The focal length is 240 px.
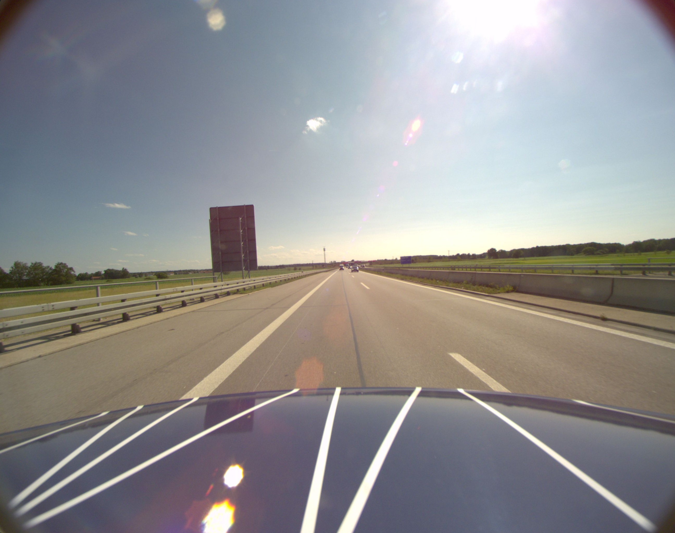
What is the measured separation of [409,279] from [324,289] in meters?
10.7

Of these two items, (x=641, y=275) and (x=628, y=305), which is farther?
(x=641, y=275)

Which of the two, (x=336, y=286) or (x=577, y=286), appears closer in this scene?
(x=577, y=286)

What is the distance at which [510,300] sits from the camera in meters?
9.33

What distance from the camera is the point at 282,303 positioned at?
1100 cm

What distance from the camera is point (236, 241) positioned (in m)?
20.4

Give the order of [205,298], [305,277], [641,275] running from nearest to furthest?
[205,298]
[641,275]
[305,277]

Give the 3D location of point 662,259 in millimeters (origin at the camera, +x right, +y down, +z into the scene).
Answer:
(22201, -638, 16281)

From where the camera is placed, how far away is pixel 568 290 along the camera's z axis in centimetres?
823

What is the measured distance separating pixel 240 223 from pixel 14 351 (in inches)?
647

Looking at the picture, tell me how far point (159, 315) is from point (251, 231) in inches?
511

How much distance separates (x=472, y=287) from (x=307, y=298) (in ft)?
30.0

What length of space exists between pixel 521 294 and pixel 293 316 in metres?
9.57

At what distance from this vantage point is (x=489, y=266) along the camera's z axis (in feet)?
111

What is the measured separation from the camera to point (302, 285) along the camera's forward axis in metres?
21.6

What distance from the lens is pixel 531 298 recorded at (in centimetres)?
930

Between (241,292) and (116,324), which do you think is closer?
(116,324)

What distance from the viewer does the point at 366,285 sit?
1989 centimetres

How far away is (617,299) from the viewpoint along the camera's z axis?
265 inches

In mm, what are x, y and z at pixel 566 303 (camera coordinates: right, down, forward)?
(7673, 1172, 7995)

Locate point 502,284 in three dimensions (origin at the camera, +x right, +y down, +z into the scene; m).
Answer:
(8.02, 0.77, 11.57)

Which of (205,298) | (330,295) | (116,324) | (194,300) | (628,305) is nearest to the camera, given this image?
(628,305)

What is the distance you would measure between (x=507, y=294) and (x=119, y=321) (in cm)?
1430
